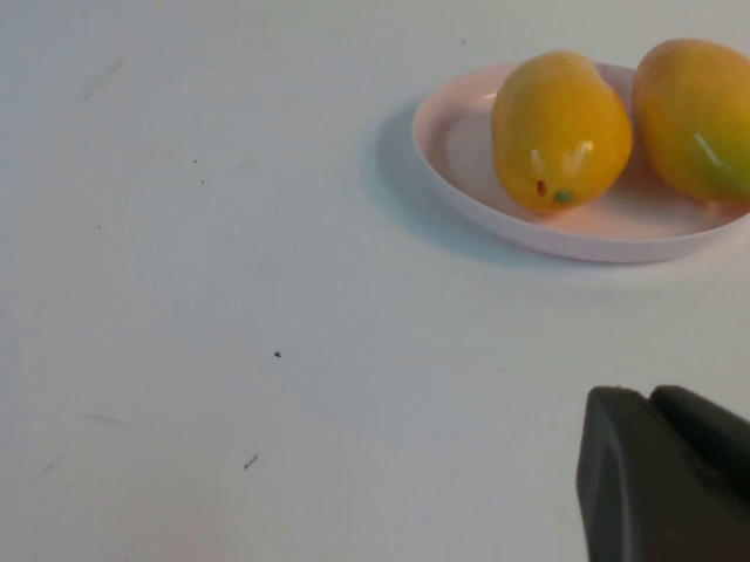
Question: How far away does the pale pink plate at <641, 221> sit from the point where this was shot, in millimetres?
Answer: 349 mm

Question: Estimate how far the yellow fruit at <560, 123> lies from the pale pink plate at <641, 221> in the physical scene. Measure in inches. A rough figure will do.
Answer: 3 in

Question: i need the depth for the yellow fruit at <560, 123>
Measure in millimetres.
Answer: 315 mm

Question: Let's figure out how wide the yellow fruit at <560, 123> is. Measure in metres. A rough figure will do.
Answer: 0.06 m

